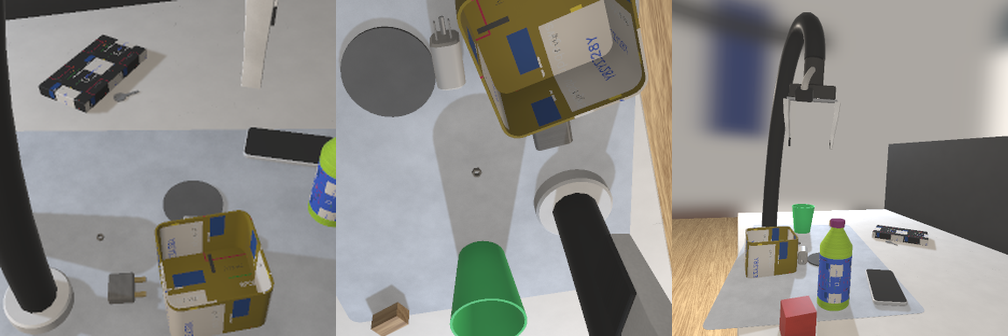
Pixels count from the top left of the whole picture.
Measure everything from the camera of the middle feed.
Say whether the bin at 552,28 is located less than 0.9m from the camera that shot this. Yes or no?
yes
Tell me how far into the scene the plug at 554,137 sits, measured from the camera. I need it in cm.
47.3cm from the camera.
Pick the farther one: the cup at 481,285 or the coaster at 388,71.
Farther: the cup
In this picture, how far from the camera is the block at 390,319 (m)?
I'd estimate 0.611m.
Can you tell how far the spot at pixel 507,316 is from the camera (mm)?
Estimated at 551mm.
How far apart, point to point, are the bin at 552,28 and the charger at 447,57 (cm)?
Straight line: 10.5cm.
